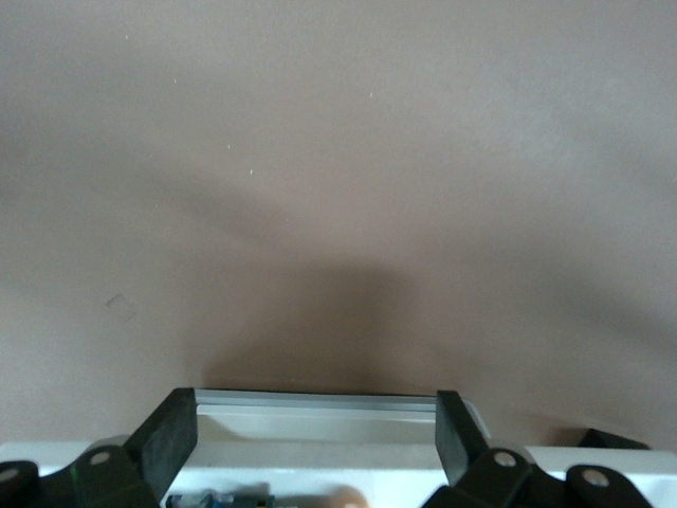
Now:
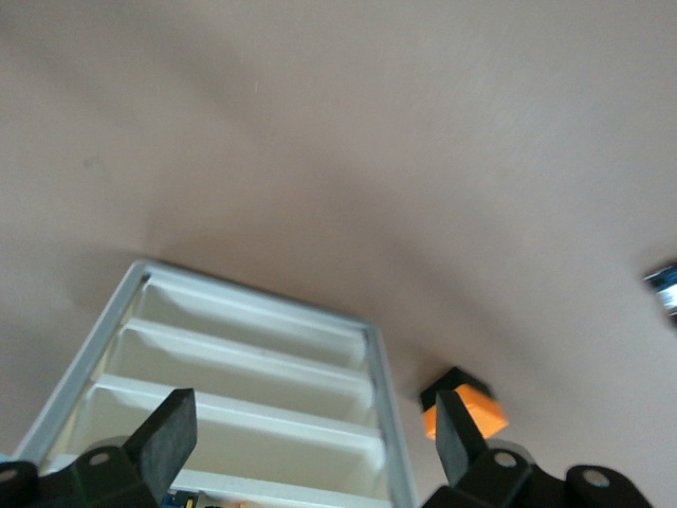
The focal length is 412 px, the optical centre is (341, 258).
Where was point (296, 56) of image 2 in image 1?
[283, 127]
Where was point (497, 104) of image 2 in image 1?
[525, 101]
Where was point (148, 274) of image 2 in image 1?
[194, 405]
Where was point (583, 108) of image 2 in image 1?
[636, 69]
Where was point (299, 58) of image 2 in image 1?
[287, 128]
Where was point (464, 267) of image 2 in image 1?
[556, 301]
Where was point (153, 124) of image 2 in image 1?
[162, 243]
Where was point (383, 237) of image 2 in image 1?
[443, 293]
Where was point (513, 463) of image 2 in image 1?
on the gripper
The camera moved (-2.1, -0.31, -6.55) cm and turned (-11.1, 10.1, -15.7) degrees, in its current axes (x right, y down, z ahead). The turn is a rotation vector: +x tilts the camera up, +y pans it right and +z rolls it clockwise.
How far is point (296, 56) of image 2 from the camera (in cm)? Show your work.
In image 1: (283, 127)
Lens distortion: small
Corrected for the turn = (283, 127) rotated by (11.1, -10.1, 15.7) degrees = (253, 3)
Parallax in y = 3 - 56 = -53 px
Pixels from centre = 3 - 258 = -255 px
Depth = (focal length * move down - pixels from centre * move ahead) / parallax = (412 * (-0.31) - (-255) * (-6.55)) / (-53) = (-127.72 - 1670.25) / (-53) = -1797.97 / (-53) = 33.9 cm
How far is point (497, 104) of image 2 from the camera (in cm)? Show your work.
In image 1: (525, 101)
Lens distortion: small
Corrected for the turn = (525, 101) rotated by (11.1, -10.1, 15.7) degrees = (501, 67)
Parallax in y = 67 - 104 = -37 px
Pixels from centre = 67 - 258 = -191 px
Depth = (focal length * move down - pixels from centre * move ahead) / parallax = (412 * (-0.31) - (-191) * (-6.55)) / (-37) = (-127.72 - 1251.05) / (-37) = -1378.77 / (-37) = 37.3 cm
